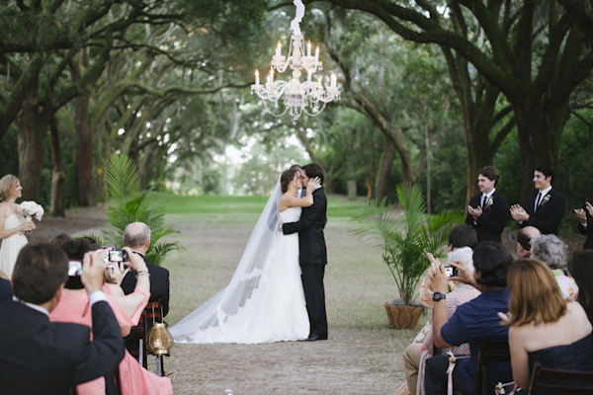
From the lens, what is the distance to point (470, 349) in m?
3.80

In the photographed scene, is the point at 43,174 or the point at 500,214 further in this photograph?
the point at 43,174

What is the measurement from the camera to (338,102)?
1131 inches

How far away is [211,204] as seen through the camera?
144ft

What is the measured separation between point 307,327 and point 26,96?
15.9 m

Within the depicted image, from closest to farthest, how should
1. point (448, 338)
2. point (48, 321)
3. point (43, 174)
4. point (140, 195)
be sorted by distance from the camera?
point (48, 321)
point (448, 338)
point (140, 195)
point (43, 174)

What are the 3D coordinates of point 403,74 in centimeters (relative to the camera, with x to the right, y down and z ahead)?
(464, -533, 3019)

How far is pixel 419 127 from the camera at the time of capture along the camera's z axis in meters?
32.9

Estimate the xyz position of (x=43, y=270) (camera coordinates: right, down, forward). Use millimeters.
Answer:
(-998, 287, 2754)

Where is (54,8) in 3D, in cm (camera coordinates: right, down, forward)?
(-637, -499, 1839)

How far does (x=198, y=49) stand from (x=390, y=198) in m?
14.2

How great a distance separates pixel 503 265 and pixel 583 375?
0.81 m

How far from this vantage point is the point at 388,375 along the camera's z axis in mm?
6172

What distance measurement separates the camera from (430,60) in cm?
2669

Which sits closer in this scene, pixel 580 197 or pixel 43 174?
pixel 580 197

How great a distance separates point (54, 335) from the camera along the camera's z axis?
2746mm

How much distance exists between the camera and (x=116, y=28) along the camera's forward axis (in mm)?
20266

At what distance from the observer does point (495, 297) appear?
3.73 meters

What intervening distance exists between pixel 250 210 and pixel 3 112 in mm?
19904

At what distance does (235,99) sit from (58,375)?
3725 centimetres

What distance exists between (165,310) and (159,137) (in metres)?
45.1

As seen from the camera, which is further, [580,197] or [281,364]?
[580,197]

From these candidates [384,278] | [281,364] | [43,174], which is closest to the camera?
[281,364]
